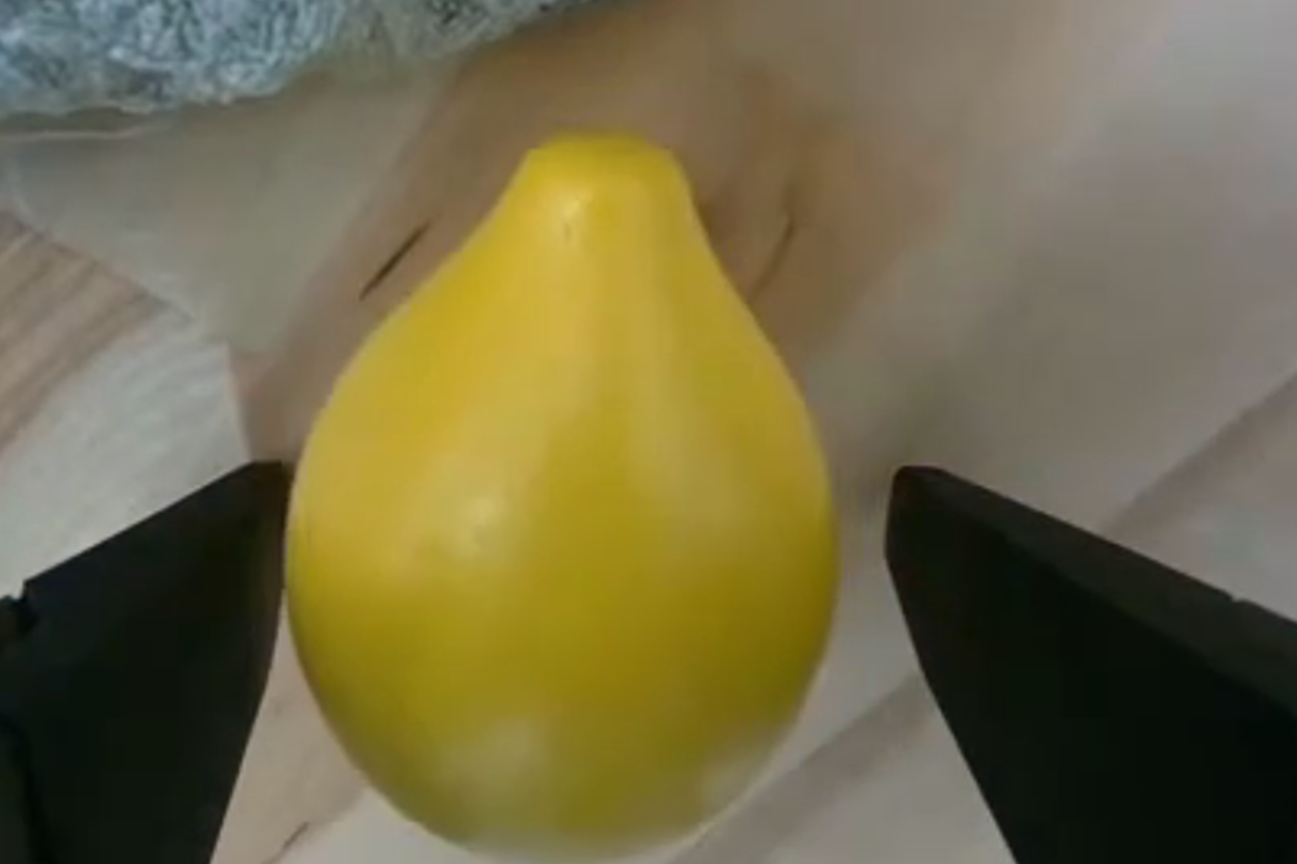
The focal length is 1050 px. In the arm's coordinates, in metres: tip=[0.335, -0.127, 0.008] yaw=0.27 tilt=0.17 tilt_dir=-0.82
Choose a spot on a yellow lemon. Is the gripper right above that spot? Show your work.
Yellow lemon: at (564, 512)
Where the gripper would land: (594, 509)
Offset right in the picture ≈ -0.006 m
Offset up in the picture ≈ 0.018 m
Picture right, in the arm's axes = (cos(yaw), sin(yaw)) = (cos(0.27), sin(0.27)) = (0.964, 0.267)
Picture up, in the arm's axes = (-sin(yaw), cos(yaw)) = (-0.267, 0.964)
Move = offset right · picture right + offset up · picture up = -0.006 · (0.964, 0.267) + 0.018 · (-0.267, 0.964) = (-0.011, 0.016) m
Target = tip + move = (0.335, -0.127) + (-0.011, 0.016) = (0.324, -0.111) m
Length of the move = √((-0.011)² + 0.016²) = 0.019 m
Lined up (within 0.02 m)? 0.019 < 0.02, so yes
